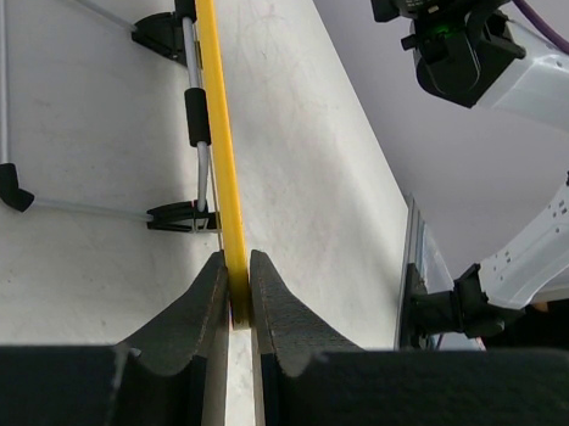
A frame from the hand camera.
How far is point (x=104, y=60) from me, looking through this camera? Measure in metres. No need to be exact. The depth is 0.32 metres.
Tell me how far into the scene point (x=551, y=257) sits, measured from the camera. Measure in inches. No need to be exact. Roughly 22 inches.
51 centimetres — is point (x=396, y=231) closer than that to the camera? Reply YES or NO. NO
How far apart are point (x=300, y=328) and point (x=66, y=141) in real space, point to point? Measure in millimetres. ~243 millimetres
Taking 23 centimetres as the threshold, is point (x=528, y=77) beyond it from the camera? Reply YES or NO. YES
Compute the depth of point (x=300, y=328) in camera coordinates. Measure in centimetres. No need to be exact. Looks like 8 centimetres.
